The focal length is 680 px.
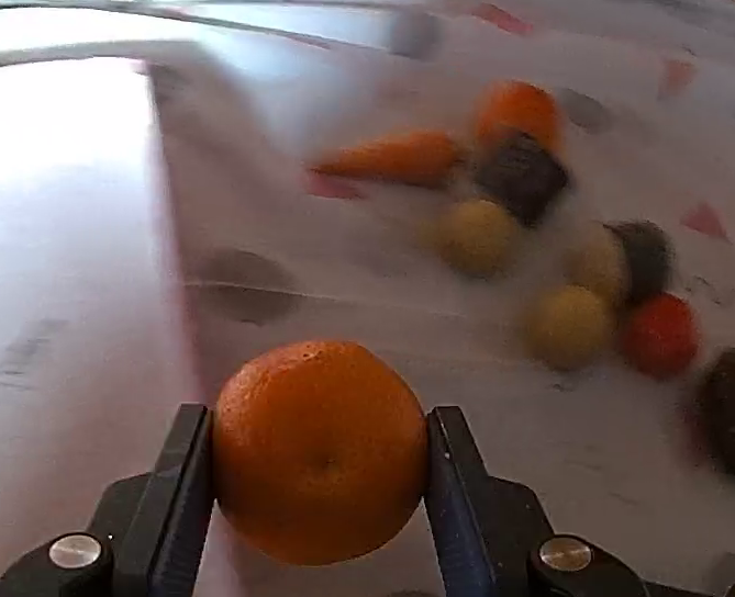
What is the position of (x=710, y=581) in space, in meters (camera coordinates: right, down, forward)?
(0.106, 0.088, 0.175)

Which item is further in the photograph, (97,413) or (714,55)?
(714,55)

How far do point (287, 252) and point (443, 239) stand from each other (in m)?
0.057

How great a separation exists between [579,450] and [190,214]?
15.2 centimetres

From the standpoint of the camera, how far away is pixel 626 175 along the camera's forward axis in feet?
1.005

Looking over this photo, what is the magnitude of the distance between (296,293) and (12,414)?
96 millimetres

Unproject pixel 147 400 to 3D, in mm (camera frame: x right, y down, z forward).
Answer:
(-60, 29, 179)

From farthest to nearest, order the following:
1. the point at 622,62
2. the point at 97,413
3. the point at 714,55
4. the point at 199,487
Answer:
the point at 714,55
the point at 622,62
the point at 97,413
the point at 199,487

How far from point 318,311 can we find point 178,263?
4.7cm

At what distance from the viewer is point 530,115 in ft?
0.884

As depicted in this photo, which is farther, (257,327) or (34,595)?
(257,327)

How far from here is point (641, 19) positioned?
1.402 ft

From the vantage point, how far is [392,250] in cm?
24.0

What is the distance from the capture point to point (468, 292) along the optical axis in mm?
235

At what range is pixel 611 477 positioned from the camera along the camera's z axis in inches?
7.70

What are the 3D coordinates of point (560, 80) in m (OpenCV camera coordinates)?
(0.105, -0.115, 0.339)

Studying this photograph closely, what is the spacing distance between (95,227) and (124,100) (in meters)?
0.047

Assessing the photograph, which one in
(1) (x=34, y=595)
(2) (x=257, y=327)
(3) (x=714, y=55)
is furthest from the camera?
(3) (x=714, y=55)

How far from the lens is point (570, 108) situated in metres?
0.332

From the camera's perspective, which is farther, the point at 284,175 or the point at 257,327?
the point at 284,175

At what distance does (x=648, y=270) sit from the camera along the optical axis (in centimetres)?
22.6

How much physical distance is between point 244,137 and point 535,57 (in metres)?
0.170

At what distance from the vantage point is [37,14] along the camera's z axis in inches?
10.99
